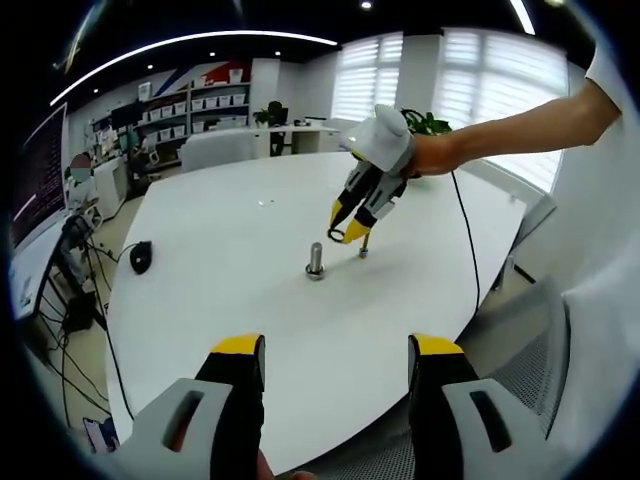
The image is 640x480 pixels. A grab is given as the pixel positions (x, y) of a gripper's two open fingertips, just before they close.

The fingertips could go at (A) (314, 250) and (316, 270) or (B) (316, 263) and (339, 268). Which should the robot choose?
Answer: A

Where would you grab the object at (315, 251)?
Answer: [[297, 261], [333, 257]]

